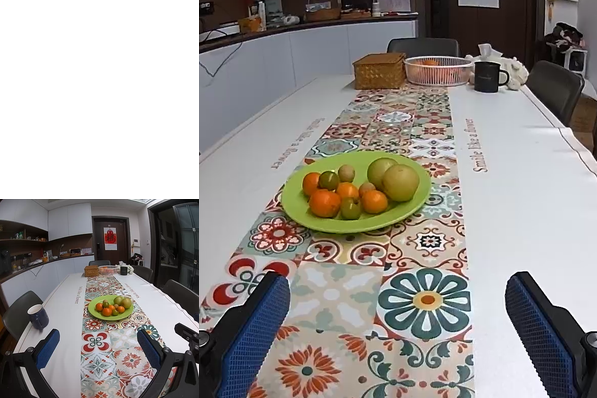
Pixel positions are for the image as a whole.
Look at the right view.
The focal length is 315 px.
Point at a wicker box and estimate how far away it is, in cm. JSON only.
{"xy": [379, 71], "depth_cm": 101.9}
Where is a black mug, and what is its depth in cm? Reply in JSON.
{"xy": [488, 77], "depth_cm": 95.7}
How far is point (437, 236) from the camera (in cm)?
38.3
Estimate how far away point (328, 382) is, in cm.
22.2
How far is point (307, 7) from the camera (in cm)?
205.2
